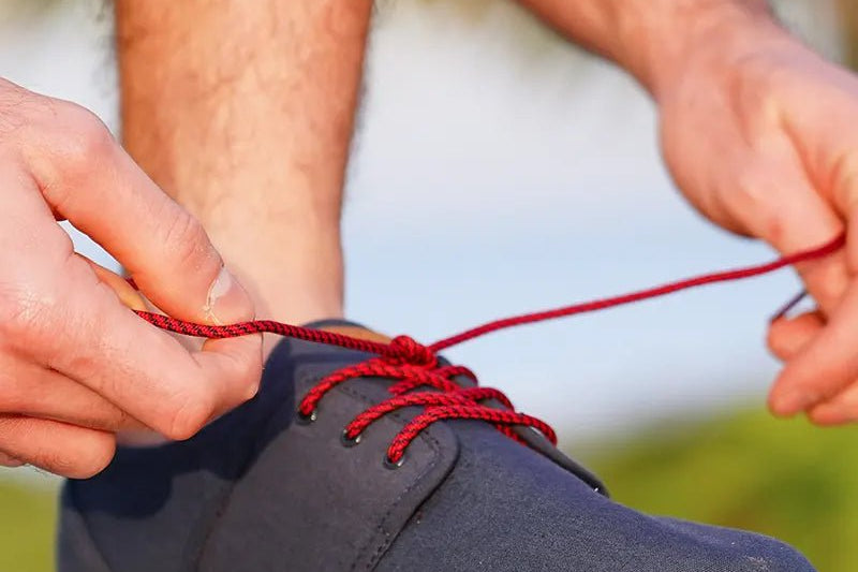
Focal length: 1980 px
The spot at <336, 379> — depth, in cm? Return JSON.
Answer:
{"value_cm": 70}
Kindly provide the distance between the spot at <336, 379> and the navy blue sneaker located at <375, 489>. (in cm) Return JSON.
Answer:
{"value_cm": 5}
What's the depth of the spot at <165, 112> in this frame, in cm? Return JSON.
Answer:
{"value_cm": 78}
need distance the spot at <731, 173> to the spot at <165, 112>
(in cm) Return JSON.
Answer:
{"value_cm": 23}
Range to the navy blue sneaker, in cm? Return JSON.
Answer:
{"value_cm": 67}
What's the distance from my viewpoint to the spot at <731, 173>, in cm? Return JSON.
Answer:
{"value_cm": 82}
